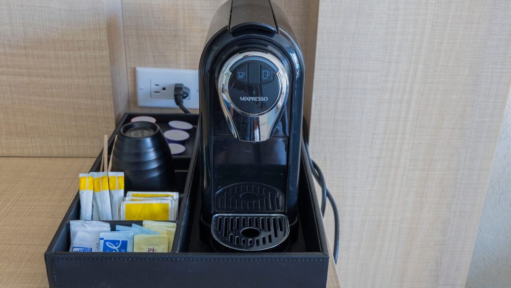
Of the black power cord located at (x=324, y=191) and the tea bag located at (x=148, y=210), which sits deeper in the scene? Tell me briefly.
That would be the black power cord.
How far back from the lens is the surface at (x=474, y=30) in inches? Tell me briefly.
Maybe 42.8 inches.
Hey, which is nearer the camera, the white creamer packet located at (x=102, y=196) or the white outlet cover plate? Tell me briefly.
the white creamer packet
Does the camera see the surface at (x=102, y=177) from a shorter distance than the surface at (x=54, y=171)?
yes
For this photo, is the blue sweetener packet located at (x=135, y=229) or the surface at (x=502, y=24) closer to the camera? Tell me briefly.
The blue sweetener packet located at (x=135, y=229) sits closer.
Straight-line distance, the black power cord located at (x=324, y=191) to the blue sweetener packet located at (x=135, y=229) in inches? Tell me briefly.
The distance is about 12.9 inches.
